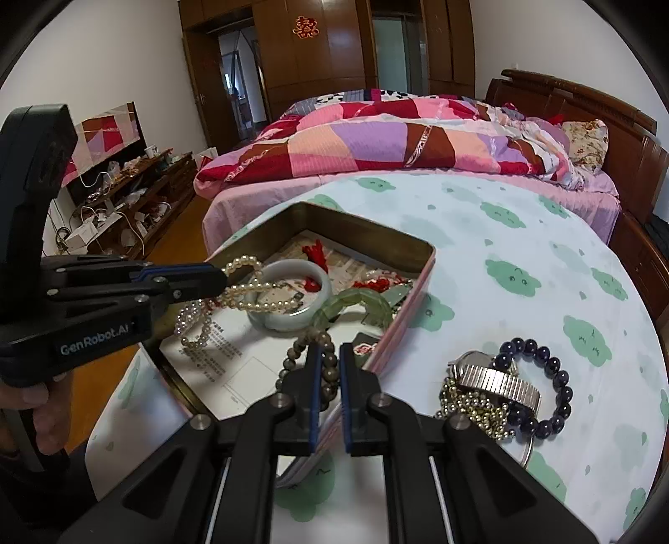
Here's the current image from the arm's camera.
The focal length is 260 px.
[request] Where along the depth axis is the spot at pixel x=236, y=81, counting from the camera?
[reply] 3.06 m
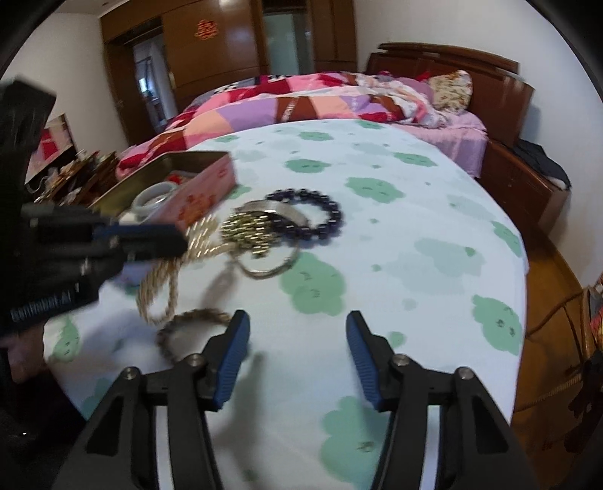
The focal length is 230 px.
[request] Where along the depth axis is the spot at pixel x=361, y=404, counting from the camera?
[reply] 0.10 m
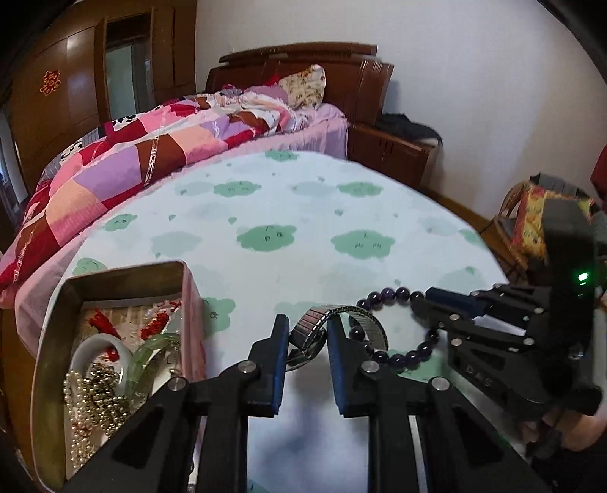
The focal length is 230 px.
[request] Where along the depth axis is the spot at pixel x=321, y=234, counting from the camera?
[reply] 0.26 m
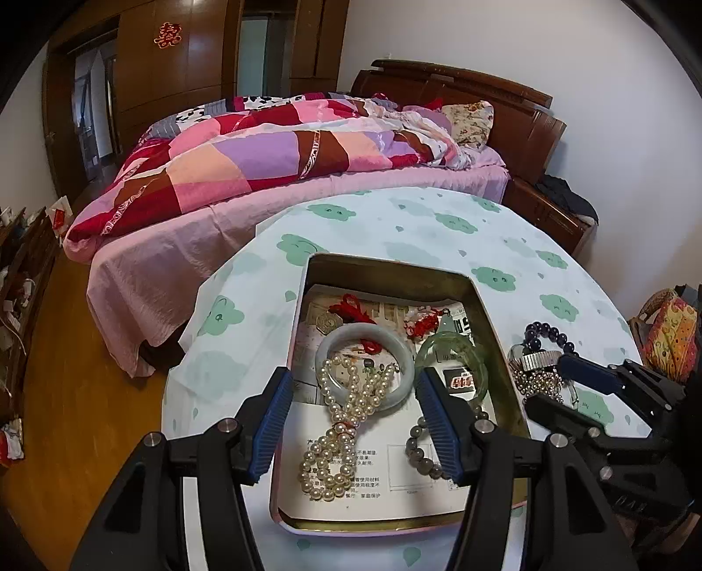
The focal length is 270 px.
[request] Where along the depth axis is the spot at pixel x=376, y=123, counting from the camera?
[reply] 1.04 m
